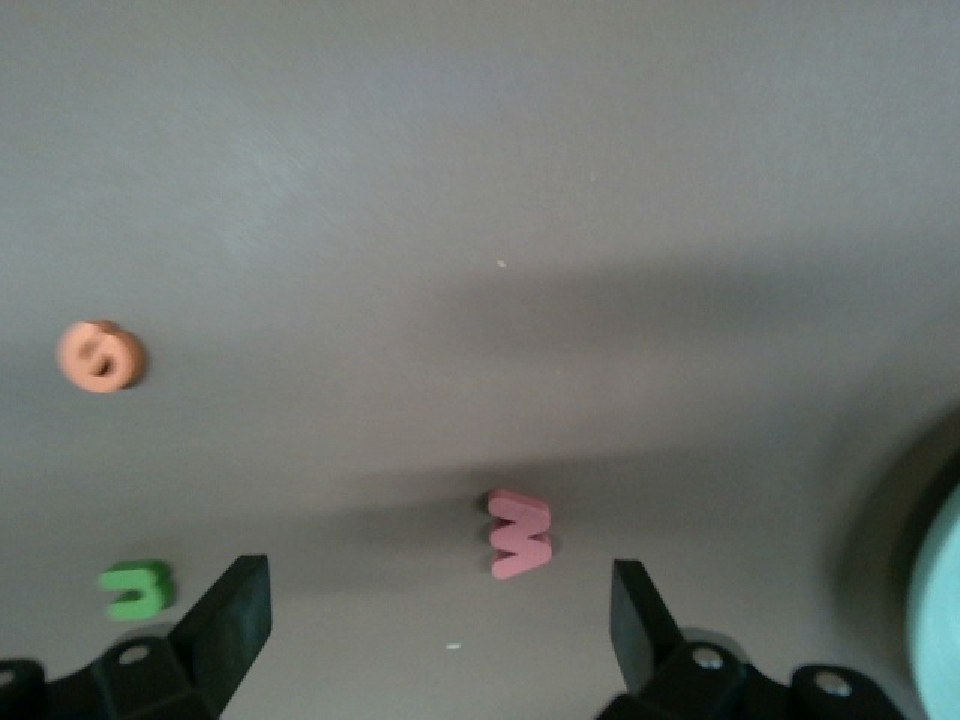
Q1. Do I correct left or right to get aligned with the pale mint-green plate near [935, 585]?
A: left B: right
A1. B

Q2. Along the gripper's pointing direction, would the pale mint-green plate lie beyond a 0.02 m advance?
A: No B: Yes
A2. B

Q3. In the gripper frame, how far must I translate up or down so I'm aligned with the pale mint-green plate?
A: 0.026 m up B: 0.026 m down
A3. B

